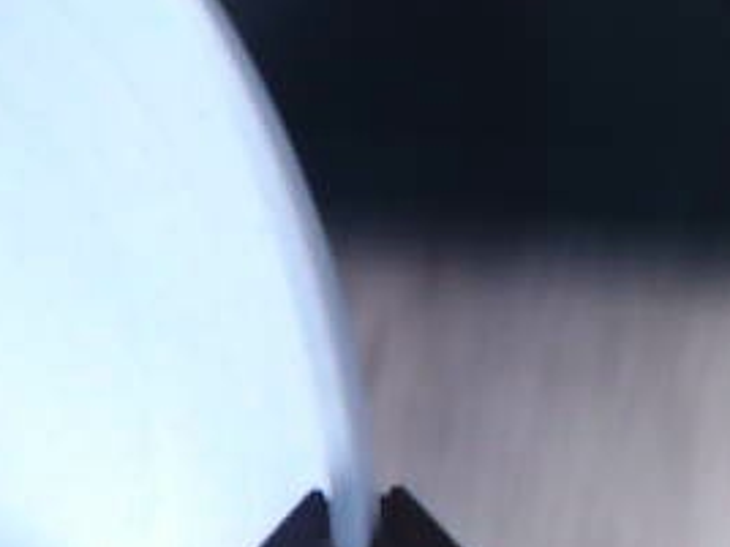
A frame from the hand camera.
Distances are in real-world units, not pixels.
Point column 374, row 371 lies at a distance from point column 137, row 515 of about 8.3 centimetres.
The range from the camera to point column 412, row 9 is 21.1 centimetres.
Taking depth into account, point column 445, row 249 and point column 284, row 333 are 9.1 centimetres apart.
